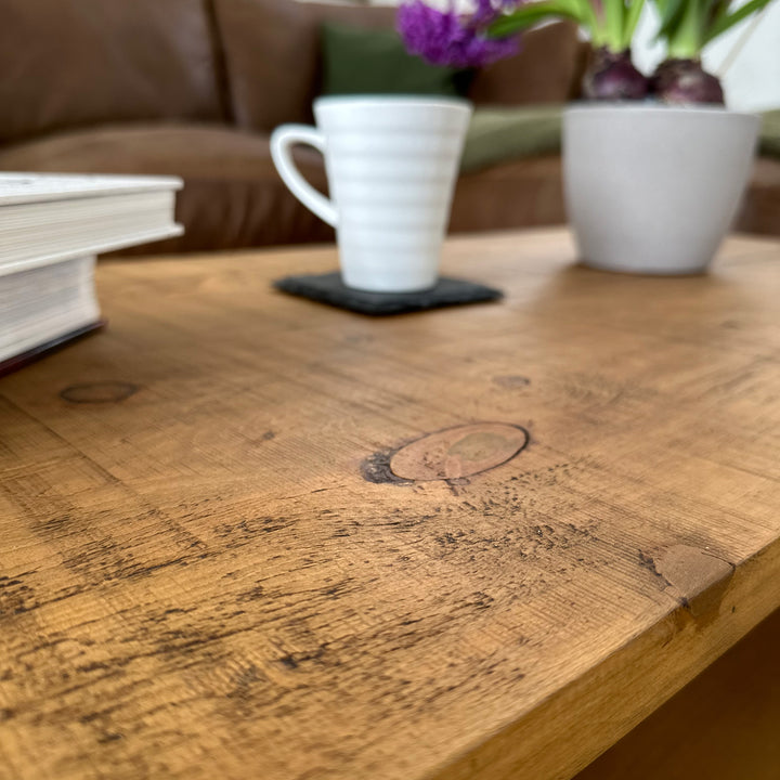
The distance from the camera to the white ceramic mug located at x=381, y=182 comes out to 0.668 m.
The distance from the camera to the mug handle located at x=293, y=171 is 0.734 m.
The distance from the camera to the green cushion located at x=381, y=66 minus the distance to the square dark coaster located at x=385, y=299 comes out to 1.264 m.
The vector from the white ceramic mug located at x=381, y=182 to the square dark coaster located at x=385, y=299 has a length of 0.064 m.
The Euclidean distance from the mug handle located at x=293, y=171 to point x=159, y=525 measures 0.353 m.
